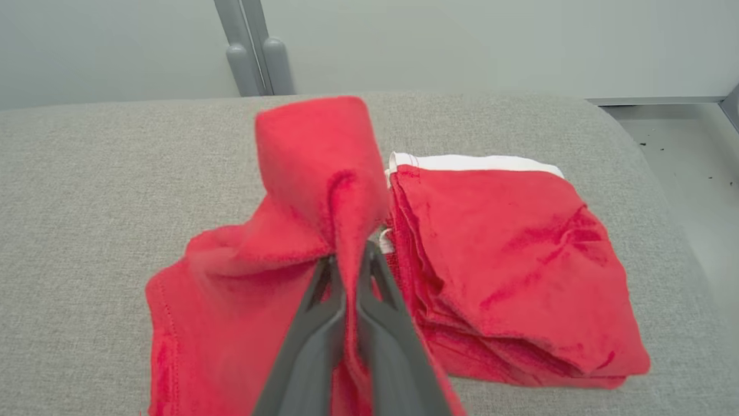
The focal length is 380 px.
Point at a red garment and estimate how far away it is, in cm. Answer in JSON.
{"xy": [513, 280], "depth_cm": 22.6}
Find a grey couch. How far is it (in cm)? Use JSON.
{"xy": [28, 207], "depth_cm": 32.2}
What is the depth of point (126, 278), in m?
0.280
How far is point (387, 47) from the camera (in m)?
0.604
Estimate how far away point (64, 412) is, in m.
0.235
